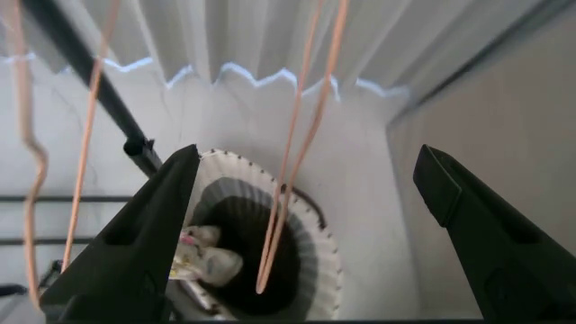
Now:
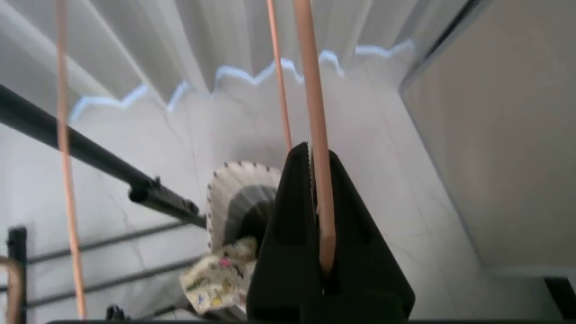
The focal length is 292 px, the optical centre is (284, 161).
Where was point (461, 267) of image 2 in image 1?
[402, 304]
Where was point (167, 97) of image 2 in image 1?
[169, 76]
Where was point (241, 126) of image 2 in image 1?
[233, 122]
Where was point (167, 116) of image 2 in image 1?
[164, 93]
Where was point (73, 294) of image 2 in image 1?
[19, 242]
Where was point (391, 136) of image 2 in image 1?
[369, 168]
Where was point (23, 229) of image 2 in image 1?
out of view
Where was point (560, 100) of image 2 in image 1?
[517, 170]
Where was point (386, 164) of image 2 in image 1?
[358, 192]
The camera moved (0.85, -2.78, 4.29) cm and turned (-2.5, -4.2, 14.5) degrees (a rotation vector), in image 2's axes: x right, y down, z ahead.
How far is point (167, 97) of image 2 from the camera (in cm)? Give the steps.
Match in image 1: (169, 76)
Lens distortion: small
With the camera's turn undone = (169, 76) rotated by (2.5, 4.2, -14.5) degrees = (173, 93)
Disparity in x = 173 - 167 = 6 px, too small to triangulate
Depth ≈ 119.8 cm
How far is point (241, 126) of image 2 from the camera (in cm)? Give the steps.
Match in image 1: (233, 122)
Lens distortion: small
With the camera's turn undone = (233, 122) rotated by (2.5, 4.2, -14.5) degrees = (245, 121)
Disparity in y = 121 - 126 = -5 px, too small to triangulate
Depth ≈ 121.7 cm
